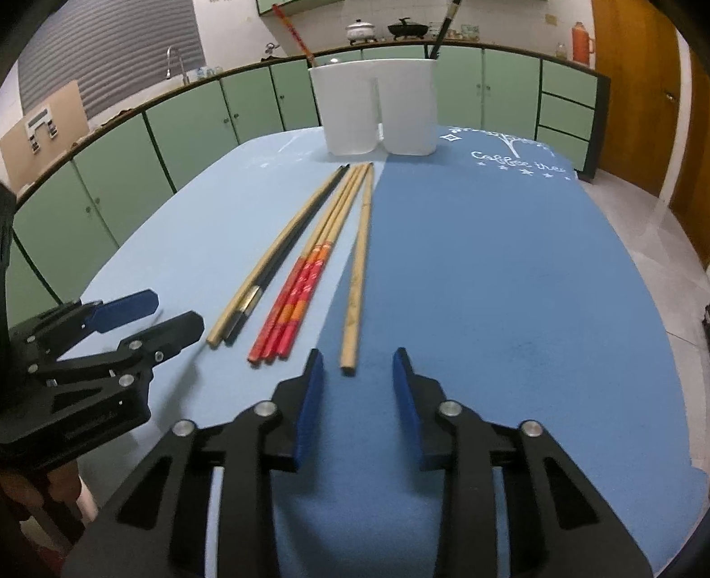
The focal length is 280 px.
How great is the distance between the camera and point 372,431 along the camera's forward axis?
10.6 cm

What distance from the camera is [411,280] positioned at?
0.164 m

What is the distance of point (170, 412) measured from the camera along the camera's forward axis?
0.117m

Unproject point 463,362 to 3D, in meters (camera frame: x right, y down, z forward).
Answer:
(0.052, 0.035, 0.122)

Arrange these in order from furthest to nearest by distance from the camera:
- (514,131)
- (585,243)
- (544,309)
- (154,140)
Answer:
1. (514,131)
2. (154,140)
3. (585,243)
4. (544,309)

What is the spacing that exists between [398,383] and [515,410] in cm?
5.7

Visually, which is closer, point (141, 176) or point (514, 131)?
point (141, 176)

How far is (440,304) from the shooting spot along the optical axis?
148 mm

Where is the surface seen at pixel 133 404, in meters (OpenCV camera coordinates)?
(-0.084, 0.043, 0.072)

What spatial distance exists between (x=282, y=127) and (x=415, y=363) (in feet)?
6.701

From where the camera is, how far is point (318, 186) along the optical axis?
0.268 metres

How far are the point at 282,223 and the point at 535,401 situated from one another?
223 mm

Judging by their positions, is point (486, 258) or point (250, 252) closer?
point (486, 258)

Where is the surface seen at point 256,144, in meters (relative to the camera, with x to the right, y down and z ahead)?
(-0.184, -0.269, 0.441)

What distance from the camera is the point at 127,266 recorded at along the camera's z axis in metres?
0.234

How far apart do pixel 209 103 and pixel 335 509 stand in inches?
68.51

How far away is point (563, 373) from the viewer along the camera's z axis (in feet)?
0.348

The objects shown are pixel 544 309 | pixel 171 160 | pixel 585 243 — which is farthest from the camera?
pixel 171 160

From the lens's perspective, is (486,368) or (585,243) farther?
(585,243)

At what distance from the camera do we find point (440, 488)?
0.085 m

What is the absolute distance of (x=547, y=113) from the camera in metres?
1.123

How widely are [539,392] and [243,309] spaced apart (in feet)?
0.551

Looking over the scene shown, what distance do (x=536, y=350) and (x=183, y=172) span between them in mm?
1646
